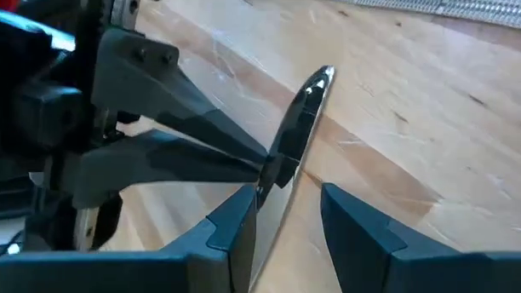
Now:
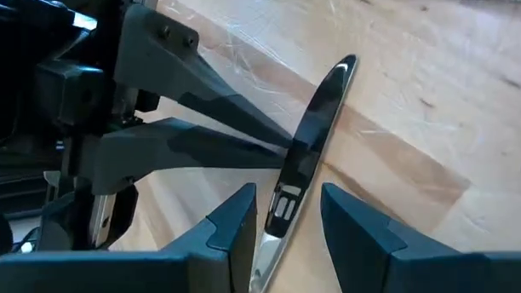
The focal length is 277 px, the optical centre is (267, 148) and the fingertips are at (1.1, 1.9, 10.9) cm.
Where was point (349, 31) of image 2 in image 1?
[328, 42]
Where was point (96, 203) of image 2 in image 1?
[79, 214]
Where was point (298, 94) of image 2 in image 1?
[279, 103]
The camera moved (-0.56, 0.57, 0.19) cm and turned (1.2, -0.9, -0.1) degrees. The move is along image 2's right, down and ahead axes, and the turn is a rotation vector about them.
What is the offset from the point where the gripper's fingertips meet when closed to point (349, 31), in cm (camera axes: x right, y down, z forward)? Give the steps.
In image 1: (328, 42)
Lens distortion: small
Without the rotation = (328, 42) rotated by (-1.2, 0.9, 0.1) degrees = (332, 48)
Shift in x = 332 - 349 = -17 px
Pixels from centre = 332 - 267 = 65 px
Depth = (focal length * move right - pixels from centre * move ahead) / shift = (277 * (-0.56) - 65 * 0.19) / (-17) = (-155.12 - 12.35) / (-17) = -167.47 / (-17) = 9.9 cm
Right of the camera = (x - centre x) * depth / focal length = (349 - 267) * 9.9 / 277 = 2.9 cm
Down from the camera = (y - centre y) * depth / focal length = (31 - 148) * 9.9 / 277 = -4.2 cm
Offset = (right, down, depth) - fingertips = (2.9, -4.2, 9.9) - (1.1, 1.9, 10.9) = (1.8, -6.1, -1.0) cm
Between the fingers? no
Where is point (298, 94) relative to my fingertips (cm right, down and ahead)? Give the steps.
In image 1: (279, 103)
Lens distortion: small
Without the rotation = (279, 103) rotated by (-1.2, 0.9, 0.1) degrees = (283, 109)
Shift in x = 283 - 298 = -15 px
Pixels from centre = 283 - 267 = 16 px
Depth = (focal length * move right - pixels from centre * move ahead) / shift = (277 * (-0.56) - 16 * 0.19) / (-15) = (-155.12 - 3.04) / (-15) = -158.16 / (-15) = 10.5 cm
Right of the camera = (x - centre x) * depth / focal length = (298 - 267) * 10.5 / 277 = 1.2 cm
Down from the camera = (y - centre y) * depth / focal length = (94 - 148) * 10.5 / 277 = -2.0 cm
Offset = (right, down, depth) - fingertips = (1.2, -2.0, 10.5) - (1.1, 1.9, 10.9) = (0.1, -3.9, -0.4) cm
Between the fingers? no
